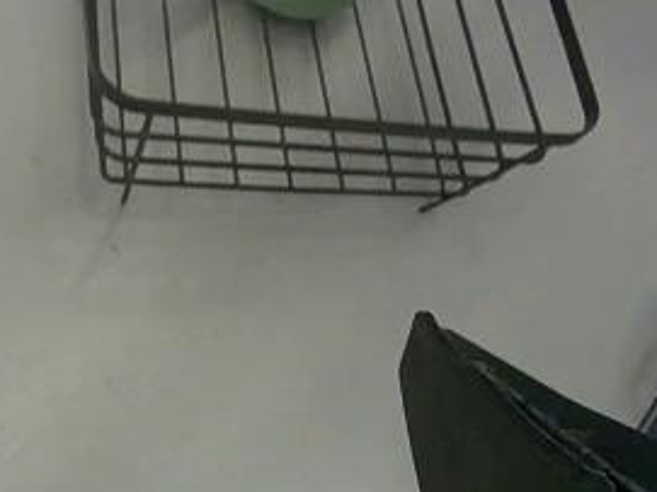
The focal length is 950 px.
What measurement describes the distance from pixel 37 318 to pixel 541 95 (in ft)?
1.187

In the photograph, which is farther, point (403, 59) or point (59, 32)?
point (403, 59)

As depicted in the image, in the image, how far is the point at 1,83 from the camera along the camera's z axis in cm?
49.8

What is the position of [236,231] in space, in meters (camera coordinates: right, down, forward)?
(-0.051, -0.008, 0.512)

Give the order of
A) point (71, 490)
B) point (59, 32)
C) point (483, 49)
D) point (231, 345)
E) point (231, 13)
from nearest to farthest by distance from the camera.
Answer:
point (71, 490)
point (231, 345)
point (59, 32)
point (231, 13)
point (483, 49)

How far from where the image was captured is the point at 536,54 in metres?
0.655

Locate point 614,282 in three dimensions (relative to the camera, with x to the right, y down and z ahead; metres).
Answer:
(0.167, 0.021, 0.594)

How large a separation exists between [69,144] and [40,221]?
51mm

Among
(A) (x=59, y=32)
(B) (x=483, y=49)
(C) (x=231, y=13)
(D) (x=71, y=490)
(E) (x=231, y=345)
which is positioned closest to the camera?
(D) (x=71, y=490)

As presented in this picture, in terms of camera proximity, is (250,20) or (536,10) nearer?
(250,20)

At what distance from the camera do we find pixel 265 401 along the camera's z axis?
0.474 meters

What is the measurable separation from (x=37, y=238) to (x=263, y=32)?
0.198m

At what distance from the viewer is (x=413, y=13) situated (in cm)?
62.9

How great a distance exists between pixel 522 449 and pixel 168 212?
16.11 inches

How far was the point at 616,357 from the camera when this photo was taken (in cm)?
56.9

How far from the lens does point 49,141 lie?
49.4 cm

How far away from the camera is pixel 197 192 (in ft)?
1.684

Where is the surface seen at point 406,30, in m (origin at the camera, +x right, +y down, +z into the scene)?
(0.048, -0.138, 0.620)

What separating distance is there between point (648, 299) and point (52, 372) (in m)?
0.357

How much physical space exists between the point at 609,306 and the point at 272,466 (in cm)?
23.6

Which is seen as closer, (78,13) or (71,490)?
(71,490)

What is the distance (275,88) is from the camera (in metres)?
0.559

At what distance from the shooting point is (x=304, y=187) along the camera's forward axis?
0.537 metres
